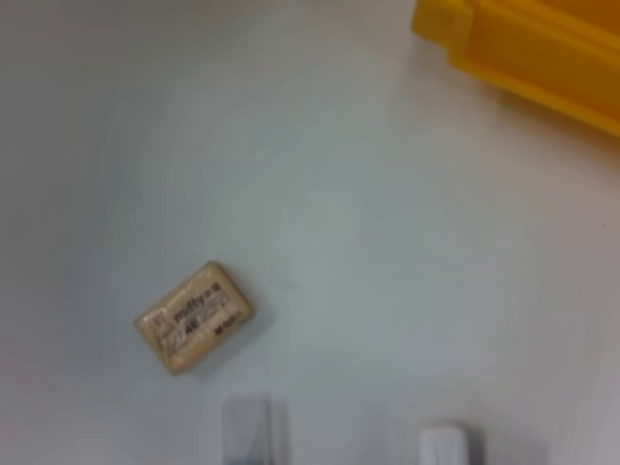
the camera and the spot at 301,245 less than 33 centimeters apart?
yes
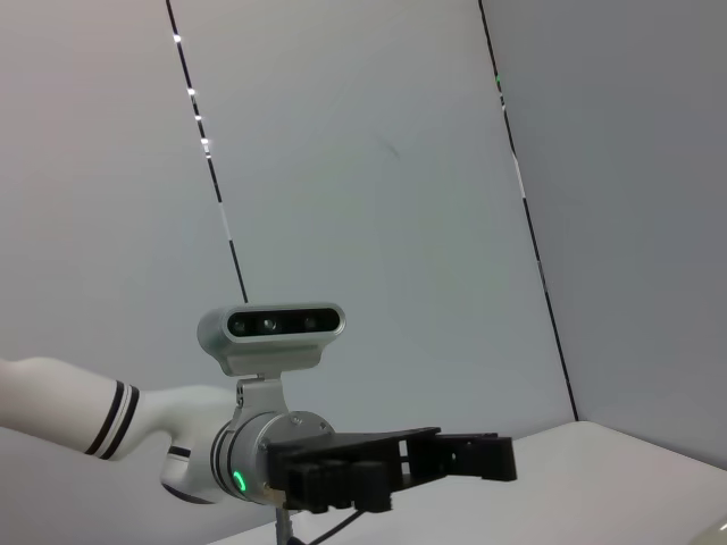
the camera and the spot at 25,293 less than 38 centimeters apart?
no
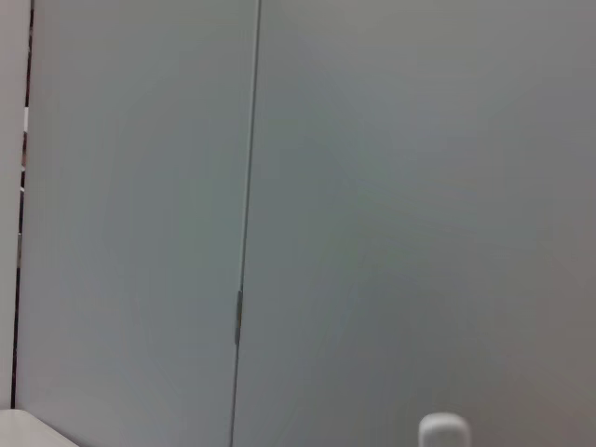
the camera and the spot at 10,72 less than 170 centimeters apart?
yes
